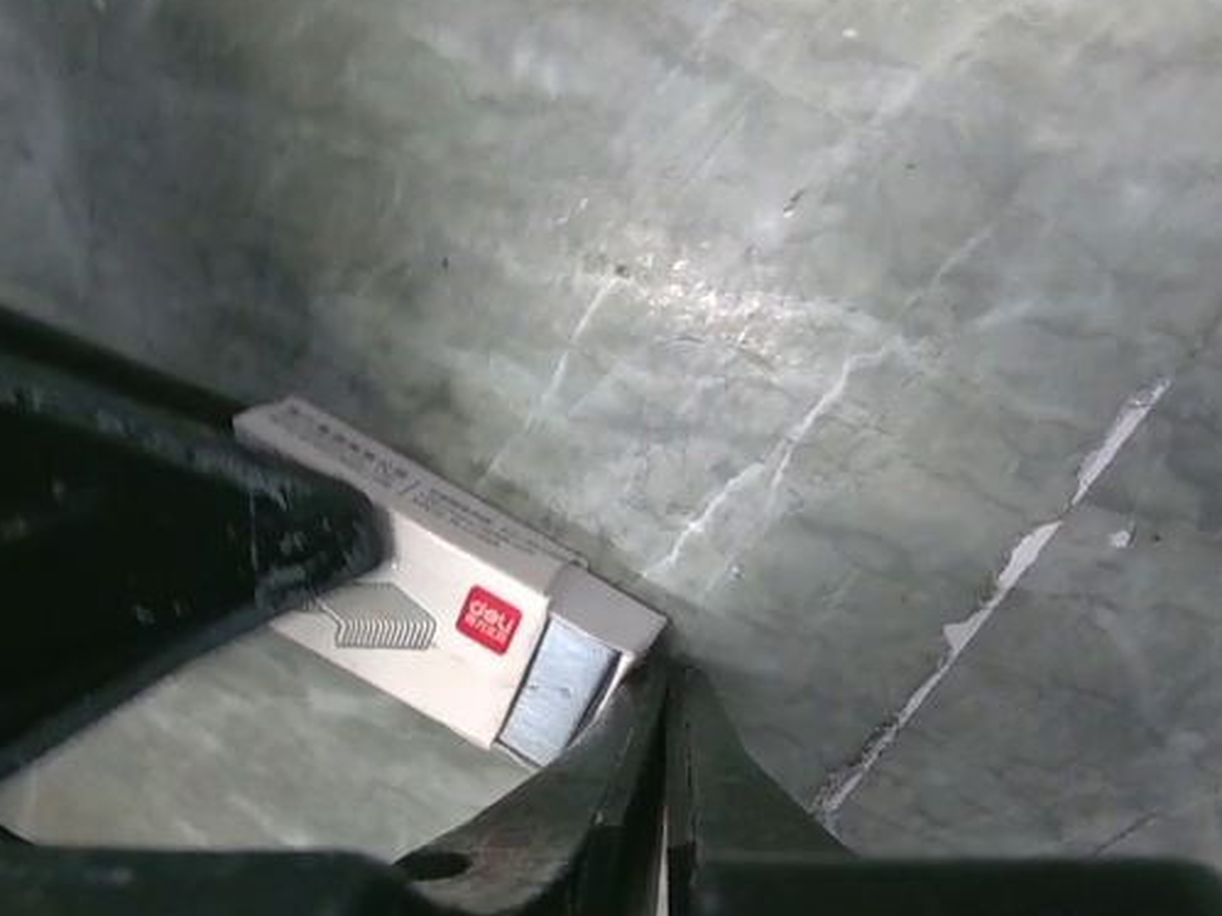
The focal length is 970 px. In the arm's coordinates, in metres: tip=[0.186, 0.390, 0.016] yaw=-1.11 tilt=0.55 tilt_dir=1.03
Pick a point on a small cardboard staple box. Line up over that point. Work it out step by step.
Small cardboard staple box: pixel (481, 620)
Spot straight below the gripper: (674, 677)
Error right in the image ~ -0.023 m
Error up in the image ~ 0.014 m
Image right, in the arm's axes = (cos(yaw), sin(yaw)) = (cos(-1.11), sin(-1.11)) = (0.445, -0.896)
Image up, in the arm's axes = (-sin(yaw), cos(yaw)) = (0.896, 0.445)
Move = error right * image right + error up * image up = -0.023 * (0.445, -0.896) + 0.014 * (0.896, 0.445) = (0.002, 0.027) m
New position = tip + move = (0.186, 0.390) + (0.002, 0.027) = (0.188, 0.417) m
Length of the move = sqrt(0.002**2 + 0.027**2) = 0.027 m
Lined up before moving (within 0.02 m)? 0.027 >= 0.02, so no
